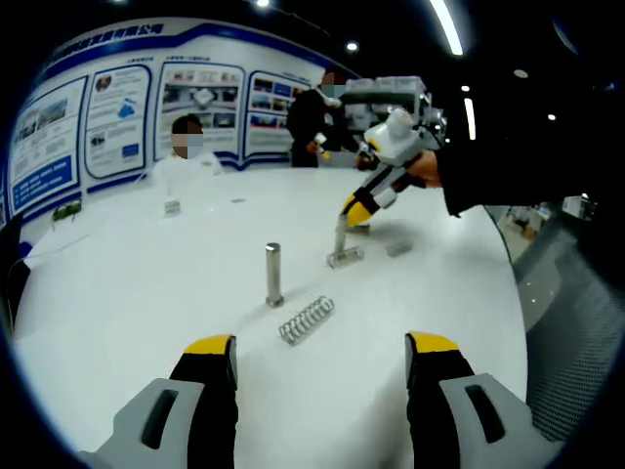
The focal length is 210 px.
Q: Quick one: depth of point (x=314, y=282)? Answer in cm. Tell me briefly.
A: The z-distance from the camera to point (x=314, y=282) is 21.6 centimeters.
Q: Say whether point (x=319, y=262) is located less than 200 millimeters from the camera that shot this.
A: No
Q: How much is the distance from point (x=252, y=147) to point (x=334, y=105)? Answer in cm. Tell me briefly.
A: The real-world distance between point (x=252, y=147) and point (x=334, y=105) is approximately 119.5 centimeters.
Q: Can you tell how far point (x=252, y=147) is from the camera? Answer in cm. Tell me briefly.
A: Seen from the camera, point (x=252, y=147) lies at a depth of 214.9 centimeters.
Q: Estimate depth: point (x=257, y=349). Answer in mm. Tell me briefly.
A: From the viewpoint of this photo, point (x=257, y=349) is 133 millimeters away.
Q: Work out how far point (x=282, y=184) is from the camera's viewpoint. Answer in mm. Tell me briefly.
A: Seen from the camera, point (x=282, y=184) lies at a depth of 710 millimeters.
